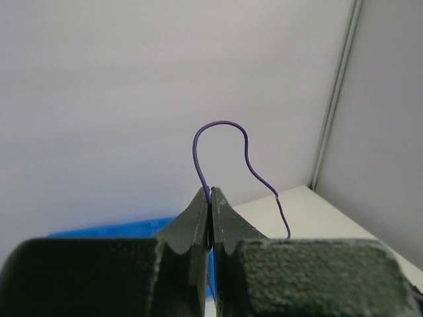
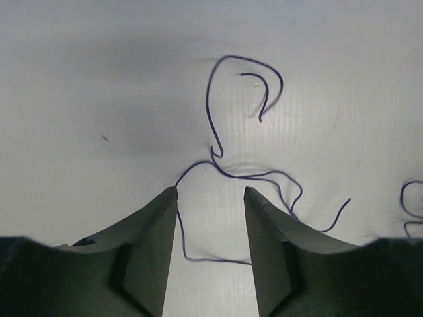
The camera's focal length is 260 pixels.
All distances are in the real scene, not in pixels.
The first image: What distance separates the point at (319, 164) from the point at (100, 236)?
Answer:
Approximately 92 cm.
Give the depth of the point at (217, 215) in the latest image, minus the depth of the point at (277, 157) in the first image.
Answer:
-79 cm.
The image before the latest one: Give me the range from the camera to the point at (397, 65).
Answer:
Approximately 79 cm.
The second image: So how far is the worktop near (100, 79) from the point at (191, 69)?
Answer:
Approximately 7 cm.
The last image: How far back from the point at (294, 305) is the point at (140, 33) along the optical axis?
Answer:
Approximately 13 cm.
